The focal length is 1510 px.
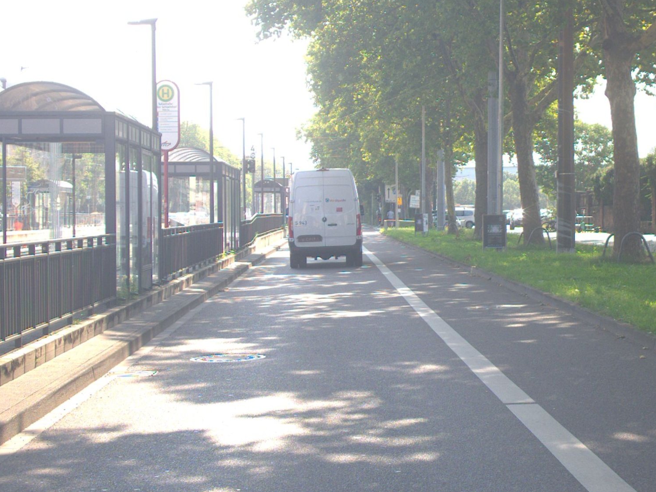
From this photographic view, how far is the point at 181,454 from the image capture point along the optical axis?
9.71 m

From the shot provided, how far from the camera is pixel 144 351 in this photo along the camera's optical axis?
16.9 m

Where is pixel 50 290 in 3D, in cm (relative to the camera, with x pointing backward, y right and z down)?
(-1491, -272, 43)

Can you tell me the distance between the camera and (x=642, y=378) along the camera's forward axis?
1309 centimetres

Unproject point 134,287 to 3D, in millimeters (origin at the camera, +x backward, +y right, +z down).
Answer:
(-20742, -2641, 560)

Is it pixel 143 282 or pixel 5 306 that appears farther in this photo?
pixel 143 282

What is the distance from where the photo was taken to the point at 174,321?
65.5 feet

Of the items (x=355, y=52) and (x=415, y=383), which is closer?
(x=415, y=383)

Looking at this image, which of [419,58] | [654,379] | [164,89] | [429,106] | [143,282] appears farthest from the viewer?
[429,106]

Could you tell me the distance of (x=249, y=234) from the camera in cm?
4607

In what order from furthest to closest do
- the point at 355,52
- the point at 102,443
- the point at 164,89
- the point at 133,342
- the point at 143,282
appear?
the point at 355,52 → the point at 164,89 → the point at 143,282 → the point at 133,342 → the point at 102,443

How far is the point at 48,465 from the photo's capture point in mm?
9262

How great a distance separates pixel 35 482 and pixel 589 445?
137 inches

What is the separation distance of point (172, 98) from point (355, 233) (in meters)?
10.9

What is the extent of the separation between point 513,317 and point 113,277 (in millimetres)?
5457

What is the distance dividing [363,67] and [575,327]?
3075 centimetres

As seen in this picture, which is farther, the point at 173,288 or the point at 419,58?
the point at 419,58

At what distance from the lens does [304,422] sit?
11086mm

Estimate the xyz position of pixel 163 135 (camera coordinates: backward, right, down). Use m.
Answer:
(-24.18, -2.63, -1.76)

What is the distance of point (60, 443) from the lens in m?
10.3

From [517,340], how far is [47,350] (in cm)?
558

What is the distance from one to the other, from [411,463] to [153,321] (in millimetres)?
11039

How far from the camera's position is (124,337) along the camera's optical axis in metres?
17.4
